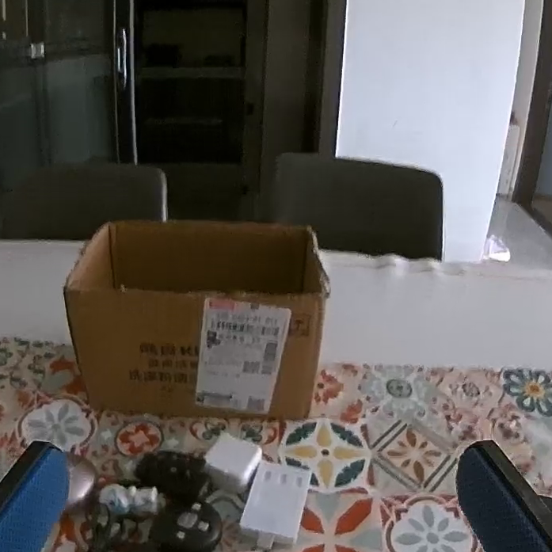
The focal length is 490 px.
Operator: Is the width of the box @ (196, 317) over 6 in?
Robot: Yes.
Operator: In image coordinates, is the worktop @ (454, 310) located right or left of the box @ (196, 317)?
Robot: Right.
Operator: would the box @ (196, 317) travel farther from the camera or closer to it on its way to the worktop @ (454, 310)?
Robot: Farther.
